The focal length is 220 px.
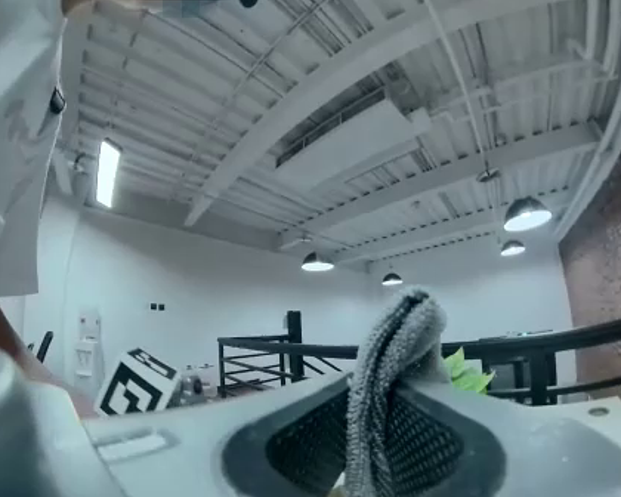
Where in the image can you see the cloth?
(371, 392)

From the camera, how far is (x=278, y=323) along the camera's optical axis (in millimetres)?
4495

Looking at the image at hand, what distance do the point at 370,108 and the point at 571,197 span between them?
4127 mm

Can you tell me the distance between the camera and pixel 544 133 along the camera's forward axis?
1.547 m

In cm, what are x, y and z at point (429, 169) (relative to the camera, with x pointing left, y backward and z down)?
(-154.1, -263.0, -110.2)

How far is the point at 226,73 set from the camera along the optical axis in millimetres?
1645

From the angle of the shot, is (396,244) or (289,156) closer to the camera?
(289,156)

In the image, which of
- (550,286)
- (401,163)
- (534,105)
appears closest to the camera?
(534,105)

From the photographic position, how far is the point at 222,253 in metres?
4.099

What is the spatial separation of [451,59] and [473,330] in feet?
18.511

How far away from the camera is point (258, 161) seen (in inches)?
108.69

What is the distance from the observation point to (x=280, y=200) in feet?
11.924

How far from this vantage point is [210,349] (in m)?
3.537

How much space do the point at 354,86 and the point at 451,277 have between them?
5132 mm

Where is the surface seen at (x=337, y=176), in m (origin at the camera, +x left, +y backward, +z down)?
(-0.292, -2.523, -0.828)

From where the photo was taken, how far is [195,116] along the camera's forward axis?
2063 millimetres

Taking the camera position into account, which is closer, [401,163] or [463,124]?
[463,124]

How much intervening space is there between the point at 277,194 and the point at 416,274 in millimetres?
4382
